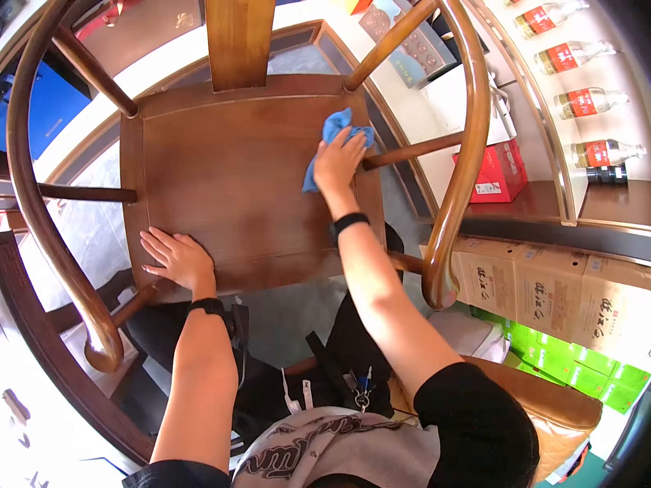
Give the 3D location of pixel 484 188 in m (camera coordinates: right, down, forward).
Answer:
(0.627, -0.214, 0.821)

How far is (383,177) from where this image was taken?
103.5cm

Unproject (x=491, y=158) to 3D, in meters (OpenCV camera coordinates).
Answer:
(0.609, -0.306, 0.720)

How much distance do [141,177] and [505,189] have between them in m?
1.079

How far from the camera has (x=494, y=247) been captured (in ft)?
2.464

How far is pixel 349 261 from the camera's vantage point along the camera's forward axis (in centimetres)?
37.7

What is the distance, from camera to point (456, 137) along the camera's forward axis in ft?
0.991

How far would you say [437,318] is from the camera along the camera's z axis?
42.37 inches

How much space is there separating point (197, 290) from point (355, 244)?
0.274 m

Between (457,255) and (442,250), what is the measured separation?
2.207ft

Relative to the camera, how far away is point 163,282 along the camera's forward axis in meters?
0.420

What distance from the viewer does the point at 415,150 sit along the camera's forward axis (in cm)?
38.3

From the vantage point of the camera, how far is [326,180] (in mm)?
432

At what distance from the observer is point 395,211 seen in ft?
3.477

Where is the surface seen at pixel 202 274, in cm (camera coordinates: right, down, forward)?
(-22.0, 5.6, 40.9)
